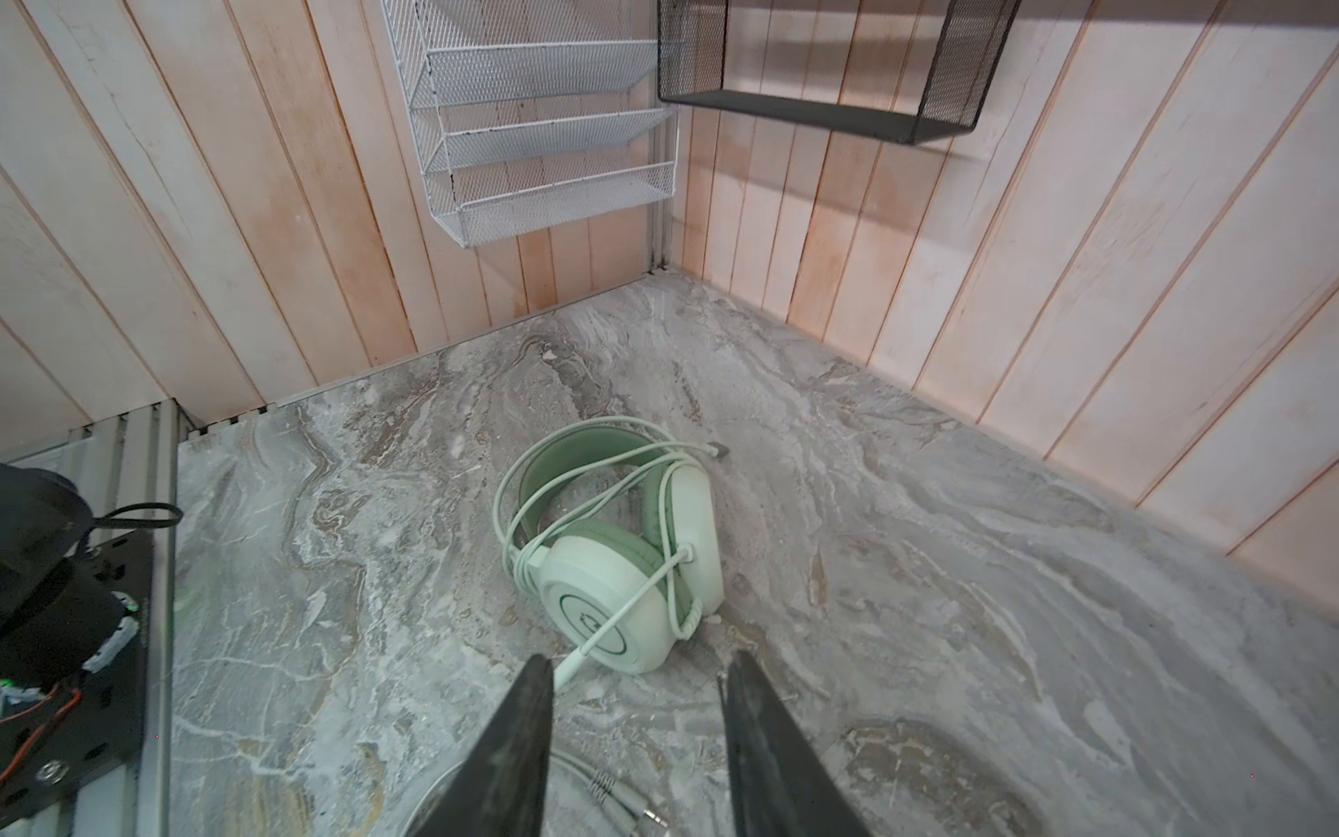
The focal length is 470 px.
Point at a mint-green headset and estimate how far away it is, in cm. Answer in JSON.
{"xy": [625, 588], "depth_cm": 27.1}
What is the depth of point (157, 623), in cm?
35.8
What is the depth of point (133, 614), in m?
0.351
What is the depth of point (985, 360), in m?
0.522
